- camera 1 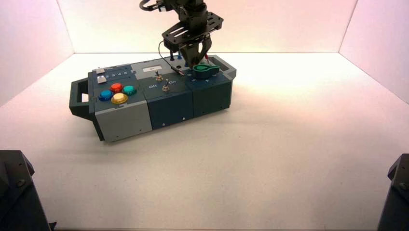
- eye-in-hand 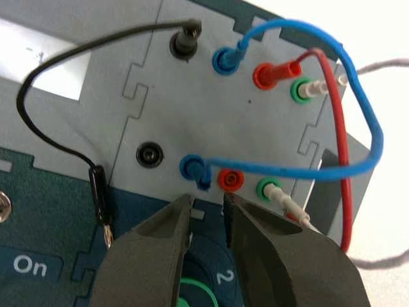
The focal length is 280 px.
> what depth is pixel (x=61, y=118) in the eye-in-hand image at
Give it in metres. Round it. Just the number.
0.13
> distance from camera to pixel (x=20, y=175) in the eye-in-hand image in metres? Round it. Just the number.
0.13
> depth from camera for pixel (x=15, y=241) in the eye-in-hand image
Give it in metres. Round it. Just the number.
0.13
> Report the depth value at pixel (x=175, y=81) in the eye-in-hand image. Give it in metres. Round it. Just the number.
0.14
